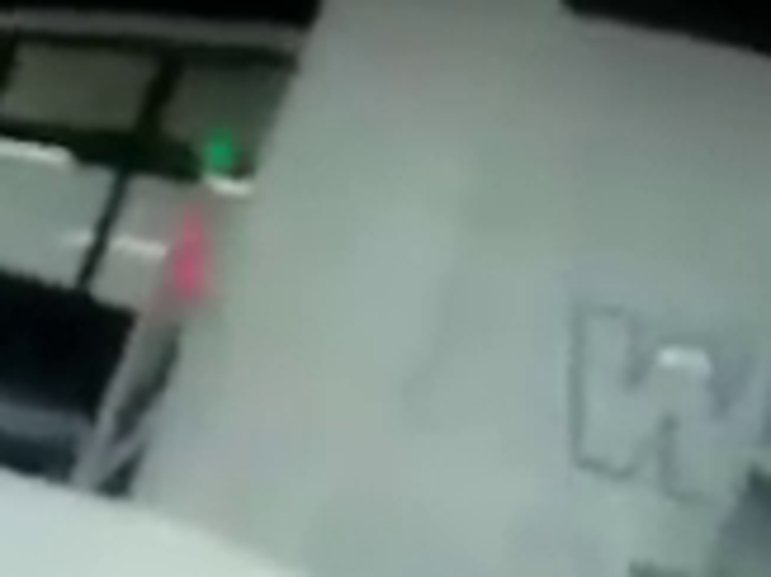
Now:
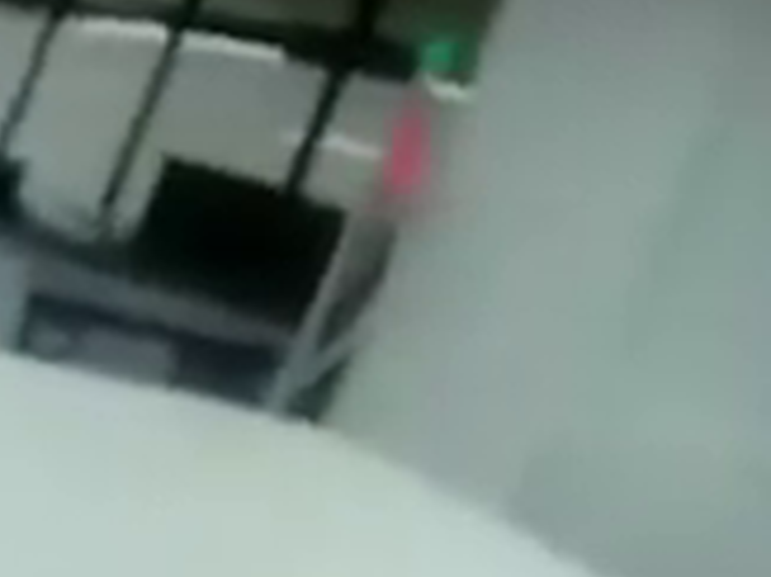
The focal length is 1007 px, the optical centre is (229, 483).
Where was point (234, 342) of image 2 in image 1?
[33, 439]
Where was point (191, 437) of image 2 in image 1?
[29, 506]
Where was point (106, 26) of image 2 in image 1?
out of view
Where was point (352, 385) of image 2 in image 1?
[149, 472]
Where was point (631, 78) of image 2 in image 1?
[403, 167]
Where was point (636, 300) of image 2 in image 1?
[414, 374]
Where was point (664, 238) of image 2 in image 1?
[438, 315]
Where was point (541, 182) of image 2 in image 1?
[320, 269]
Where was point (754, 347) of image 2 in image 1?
[529, 410]
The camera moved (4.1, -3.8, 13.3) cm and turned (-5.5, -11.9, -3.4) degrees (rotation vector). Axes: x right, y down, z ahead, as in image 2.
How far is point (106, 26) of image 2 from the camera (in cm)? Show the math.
Match in image 1: out of view, so can't triangulate
Depth by eye ≈ 452.7 cm
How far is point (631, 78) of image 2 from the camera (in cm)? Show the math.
Match in image 1: (403, 167)
Lens distortion: too large to triangulate
Depth by eye ≈ 251.3 cm
